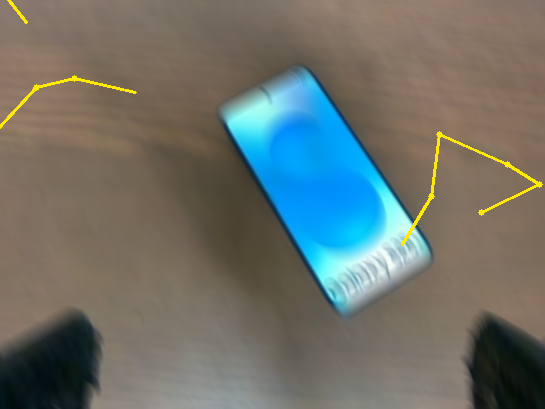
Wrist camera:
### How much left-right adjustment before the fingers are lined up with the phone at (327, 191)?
Right by 1 inch.

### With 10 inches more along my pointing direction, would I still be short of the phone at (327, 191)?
No.

